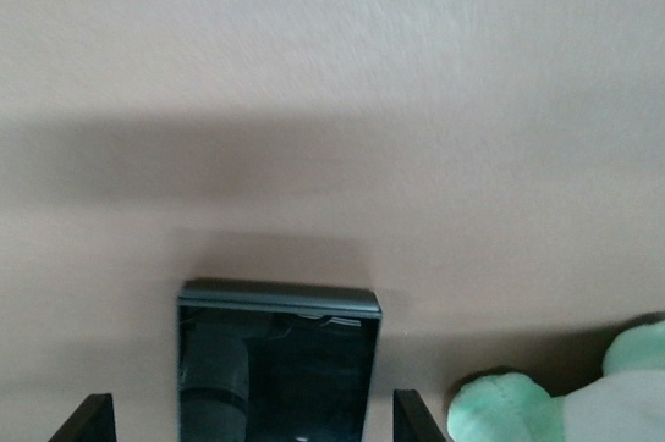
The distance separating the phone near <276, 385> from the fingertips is 1 cm.
